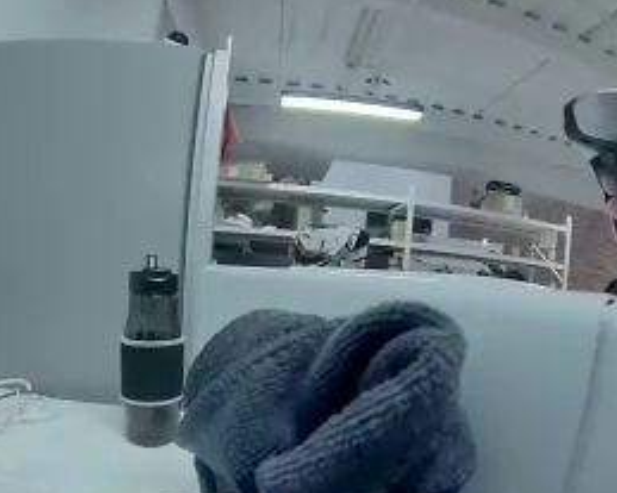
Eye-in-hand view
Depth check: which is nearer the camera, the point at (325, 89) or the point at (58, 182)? the point at (58, 182)
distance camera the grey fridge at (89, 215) about 0.65 meters
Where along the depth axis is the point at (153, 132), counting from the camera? about 0.70 meters
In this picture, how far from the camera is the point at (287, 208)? about 3.92 meters
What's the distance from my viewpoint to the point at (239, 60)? about 3.18 meters
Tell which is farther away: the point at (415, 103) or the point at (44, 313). the point at (415, 103)
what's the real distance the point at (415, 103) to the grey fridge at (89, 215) about 3.67 meters
